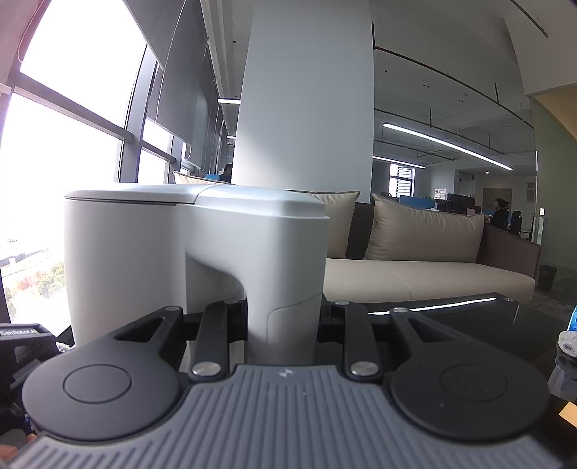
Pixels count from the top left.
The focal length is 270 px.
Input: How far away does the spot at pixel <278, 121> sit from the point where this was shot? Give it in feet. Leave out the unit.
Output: 6.6
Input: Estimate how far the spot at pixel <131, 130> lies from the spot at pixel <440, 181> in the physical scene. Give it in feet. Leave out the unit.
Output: 23.0
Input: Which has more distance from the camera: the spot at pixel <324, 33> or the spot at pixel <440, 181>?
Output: spot at pixel <440, 181>
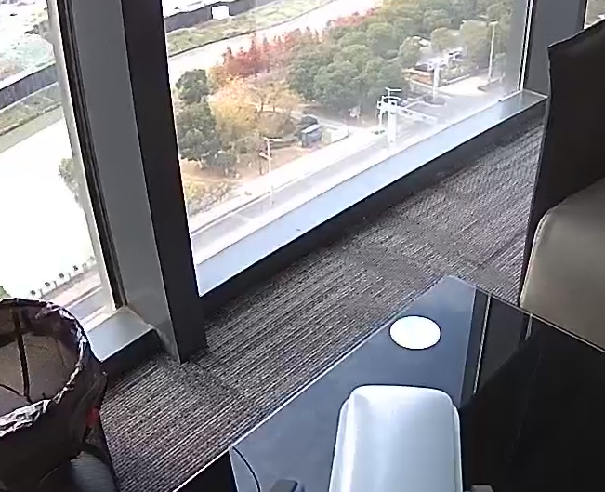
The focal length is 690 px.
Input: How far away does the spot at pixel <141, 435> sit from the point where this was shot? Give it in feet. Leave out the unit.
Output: 3.6
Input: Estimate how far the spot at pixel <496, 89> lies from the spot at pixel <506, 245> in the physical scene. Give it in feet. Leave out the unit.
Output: 2.5
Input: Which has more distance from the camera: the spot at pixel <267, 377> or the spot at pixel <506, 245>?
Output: spot at pixel <506, 245>
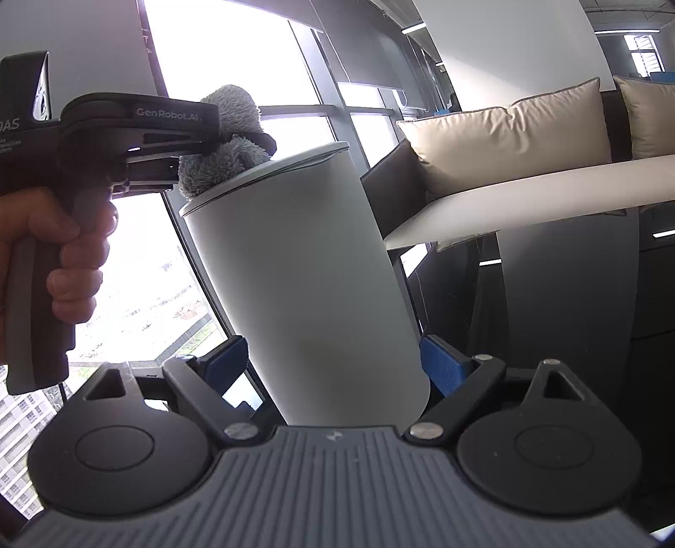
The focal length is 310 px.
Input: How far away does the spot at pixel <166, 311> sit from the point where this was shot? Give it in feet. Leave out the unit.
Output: 3.5
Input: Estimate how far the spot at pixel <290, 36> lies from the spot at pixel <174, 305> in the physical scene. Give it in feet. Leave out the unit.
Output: 7.8
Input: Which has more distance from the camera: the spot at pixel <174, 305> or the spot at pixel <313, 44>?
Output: spot at pixel <313, 44>
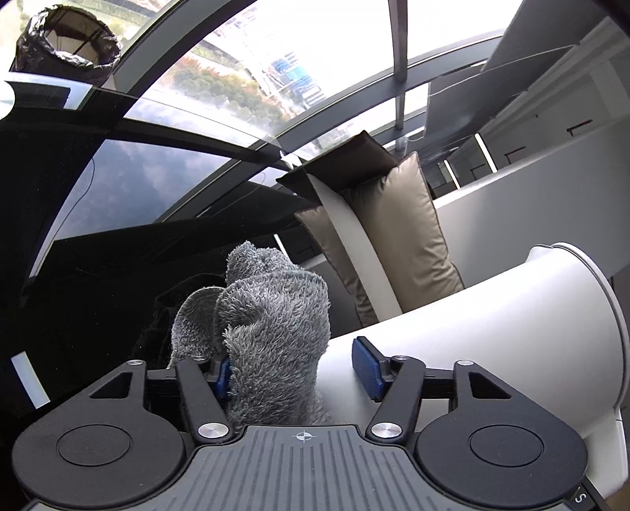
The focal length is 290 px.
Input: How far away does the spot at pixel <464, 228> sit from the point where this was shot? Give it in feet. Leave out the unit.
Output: 5.6
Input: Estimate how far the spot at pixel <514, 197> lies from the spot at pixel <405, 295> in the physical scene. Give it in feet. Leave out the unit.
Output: 3.9
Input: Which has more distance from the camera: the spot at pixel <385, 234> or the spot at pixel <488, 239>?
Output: spot at pixel <488, 239>
